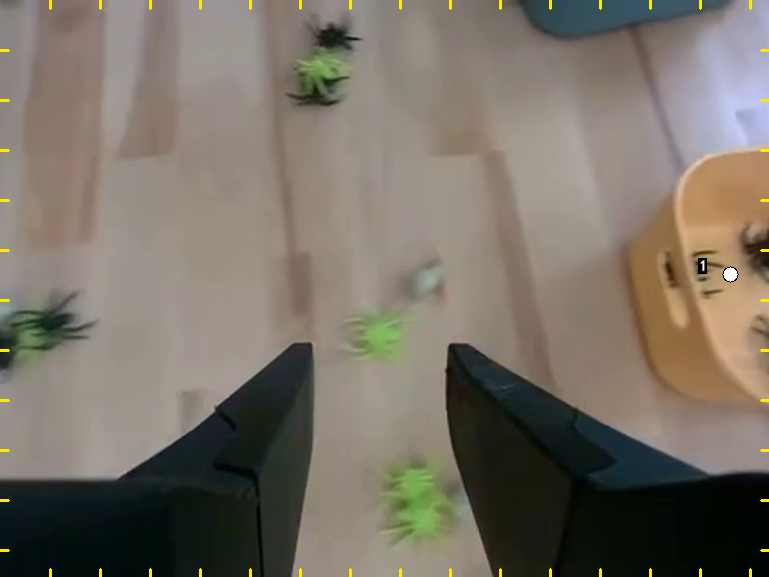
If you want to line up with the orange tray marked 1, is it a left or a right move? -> Right
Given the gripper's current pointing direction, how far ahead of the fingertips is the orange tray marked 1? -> Approx. 5.5 in
